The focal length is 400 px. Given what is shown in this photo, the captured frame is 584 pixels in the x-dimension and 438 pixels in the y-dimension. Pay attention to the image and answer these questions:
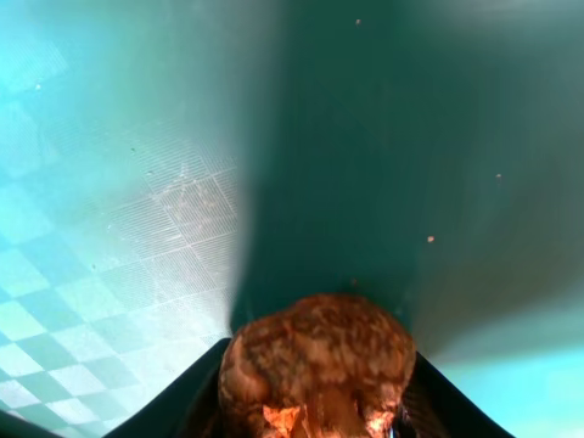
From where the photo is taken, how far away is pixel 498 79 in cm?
5.9

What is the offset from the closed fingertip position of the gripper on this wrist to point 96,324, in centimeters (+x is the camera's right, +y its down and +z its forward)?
(-5.4, -0.8, 0.7)

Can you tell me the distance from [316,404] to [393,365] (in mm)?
16

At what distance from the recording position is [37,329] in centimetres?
10.6

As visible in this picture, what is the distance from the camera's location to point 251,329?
7.8 cm

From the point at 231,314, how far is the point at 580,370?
3.37 inches

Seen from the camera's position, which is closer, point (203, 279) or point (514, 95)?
point (514, 95)

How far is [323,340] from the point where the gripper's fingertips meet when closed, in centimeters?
2.7

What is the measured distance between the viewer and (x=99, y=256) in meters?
0.089

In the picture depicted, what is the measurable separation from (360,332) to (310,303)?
0.012 metres

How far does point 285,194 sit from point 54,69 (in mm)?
44

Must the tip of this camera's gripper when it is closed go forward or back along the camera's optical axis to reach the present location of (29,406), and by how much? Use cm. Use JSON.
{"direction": "forward", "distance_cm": 3.2}

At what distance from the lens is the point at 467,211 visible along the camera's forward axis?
72mm

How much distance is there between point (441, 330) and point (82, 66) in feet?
0.291

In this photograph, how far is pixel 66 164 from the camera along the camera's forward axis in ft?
0.255

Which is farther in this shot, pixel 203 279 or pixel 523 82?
pixel 203 279

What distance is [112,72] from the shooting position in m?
0.067

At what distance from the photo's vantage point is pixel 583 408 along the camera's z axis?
98mm

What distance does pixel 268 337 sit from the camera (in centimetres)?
7.4

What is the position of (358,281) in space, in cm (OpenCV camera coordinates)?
(1.4, 1.3, 8.4)

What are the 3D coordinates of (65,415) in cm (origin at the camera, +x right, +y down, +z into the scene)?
(-7.1, 6.2, 12.7)

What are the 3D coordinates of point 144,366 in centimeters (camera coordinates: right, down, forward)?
(-4.0, 4.0, 10.9)

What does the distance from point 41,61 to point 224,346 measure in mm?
64

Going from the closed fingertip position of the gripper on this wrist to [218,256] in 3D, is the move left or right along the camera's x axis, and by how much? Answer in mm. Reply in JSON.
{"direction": "left", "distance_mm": 21}
